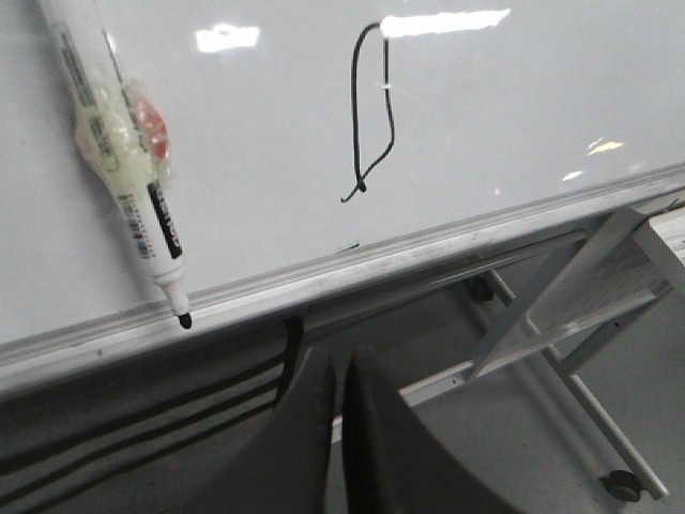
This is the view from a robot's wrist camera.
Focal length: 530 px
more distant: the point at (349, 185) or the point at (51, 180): the point at (349, 185)
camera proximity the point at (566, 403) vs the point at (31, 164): the point at (31, 164)
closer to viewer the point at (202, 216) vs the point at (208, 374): the point at (202, 216)
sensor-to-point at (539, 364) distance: 130.9 cm
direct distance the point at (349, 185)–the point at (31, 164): 13.0 cm
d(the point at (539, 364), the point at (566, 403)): 10.3 cm
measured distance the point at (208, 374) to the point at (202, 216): 17.1 cm
